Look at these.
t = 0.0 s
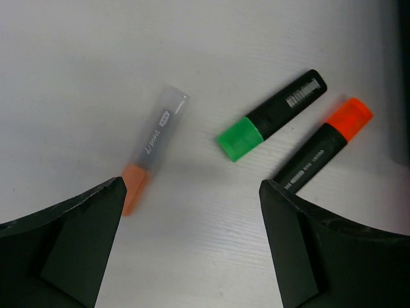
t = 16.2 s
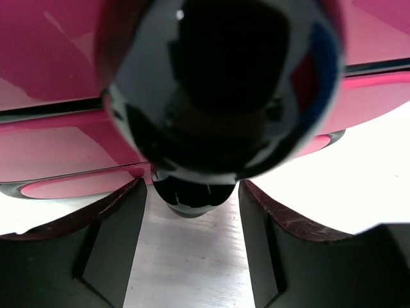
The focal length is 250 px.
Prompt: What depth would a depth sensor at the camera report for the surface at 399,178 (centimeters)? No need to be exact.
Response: It's 19 centimeters away.

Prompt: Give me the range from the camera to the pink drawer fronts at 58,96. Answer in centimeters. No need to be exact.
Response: 6 centimeters or so.

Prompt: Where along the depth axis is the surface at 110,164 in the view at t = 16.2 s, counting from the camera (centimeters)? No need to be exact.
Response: About 11 centimeters from the camera.

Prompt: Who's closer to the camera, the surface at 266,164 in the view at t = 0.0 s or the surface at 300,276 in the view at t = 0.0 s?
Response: Looks like the surface at 300,276 in the view at t = 0.0 s.

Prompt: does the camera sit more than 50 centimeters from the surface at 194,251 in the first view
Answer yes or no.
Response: No.

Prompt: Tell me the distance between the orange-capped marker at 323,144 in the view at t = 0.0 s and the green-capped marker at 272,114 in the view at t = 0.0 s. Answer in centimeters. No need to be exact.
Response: It's about 5 centimeters.

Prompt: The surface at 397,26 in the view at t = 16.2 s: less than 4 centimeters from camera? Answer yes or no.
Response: No.

